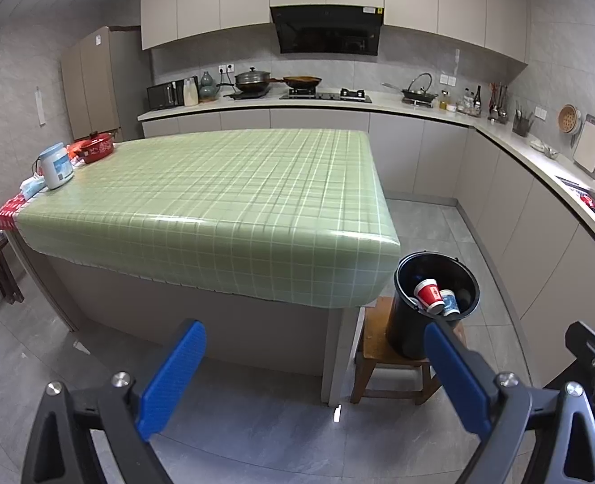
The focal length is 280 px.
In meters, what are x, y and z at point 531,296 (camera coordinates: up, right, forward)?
(-0.284, 1.221, 1.023)

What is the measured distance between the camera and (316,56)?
6.823 feet

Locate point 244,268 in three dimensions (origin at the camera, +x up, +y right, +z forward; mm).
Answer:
(-47, -96, 488)

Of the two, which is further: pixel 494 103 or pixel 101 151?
pixel 494 103

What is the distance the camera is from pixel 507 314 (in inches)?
48.77

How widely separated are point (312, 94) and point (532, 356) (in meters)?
2.40

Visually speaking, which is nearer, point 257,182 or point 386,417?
point 257,182

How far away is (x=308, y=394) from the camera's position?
3.371 ft

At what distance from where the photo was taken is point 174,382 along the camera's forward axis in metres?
0.09

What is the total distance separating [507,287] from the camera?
4.204 feet

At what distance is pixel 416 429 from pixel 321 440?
39.2 centimetres

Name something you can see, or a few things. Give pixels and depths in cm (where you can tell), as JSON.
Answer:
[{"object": "white-blue container", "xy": [56, 166]}, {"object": "green checked cloth", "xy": [229, 204], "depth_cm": 54.5}, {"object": "red pot", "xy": [95, 147], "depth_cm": 91.2}]

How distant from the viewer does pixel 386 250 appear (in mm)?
436

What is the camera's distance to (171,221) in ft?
1.66

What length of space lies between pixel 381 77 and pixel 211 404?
2.71m

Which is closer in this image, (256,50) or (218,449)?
(218,449)

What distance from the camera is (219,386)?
105.6 cm

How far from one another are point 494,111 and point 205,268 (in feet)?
8.99
